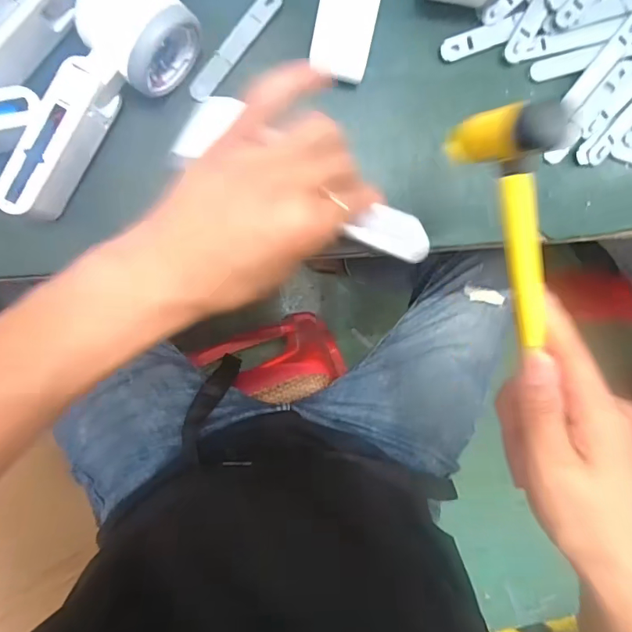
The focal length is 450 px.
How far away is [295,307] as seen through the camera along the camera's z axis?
1065 millimetres

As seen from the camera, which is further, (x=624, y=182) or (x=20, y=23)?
(x=624, y=182)

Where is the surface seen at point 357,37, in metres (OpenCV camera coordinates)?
(0.029, -0.193, 0.311)

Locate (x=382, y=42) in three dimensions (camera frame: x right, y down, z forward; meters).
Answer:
(0.049, -0.203, 0.333)

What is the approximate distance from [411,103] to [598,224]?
0.585 ft

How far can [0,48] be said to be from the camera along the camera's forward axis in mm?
270

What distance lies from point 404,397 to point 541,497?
0.944 feet

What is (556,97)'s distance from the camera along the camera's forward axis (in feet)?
1.13

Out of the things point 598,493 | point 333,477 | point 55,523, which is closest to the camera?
point 598,493

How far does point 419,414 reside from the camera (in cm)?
52.5

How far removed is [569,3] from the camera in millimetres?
330

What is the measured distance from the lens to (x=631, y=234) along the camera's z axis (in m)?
0.37

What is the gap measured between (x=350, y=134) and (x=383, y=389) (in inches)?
11.82

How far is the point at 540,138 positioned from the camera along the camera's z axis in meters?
0.35

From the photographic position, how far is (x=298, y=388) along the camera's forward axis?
600 millimetres

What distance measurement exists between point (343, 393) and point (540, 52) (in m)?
0.38

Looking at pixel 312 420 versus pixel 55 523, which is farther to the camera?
pixel 55 523

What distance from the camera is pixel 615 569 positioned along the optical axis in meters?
0.24

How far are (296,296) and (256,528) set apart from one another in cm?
78.0

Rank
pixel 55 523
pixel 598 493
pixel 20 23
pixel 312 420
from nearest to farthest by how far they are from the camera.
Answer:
pixel 598 493
pixel 20 23
pixel 312 420
pixel 55 523

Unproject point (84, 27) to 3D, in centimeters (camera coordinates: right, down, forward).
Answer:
(-14.0, -17.4, 27.3)

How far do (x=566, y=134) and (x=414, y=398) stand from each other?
0.31 metres
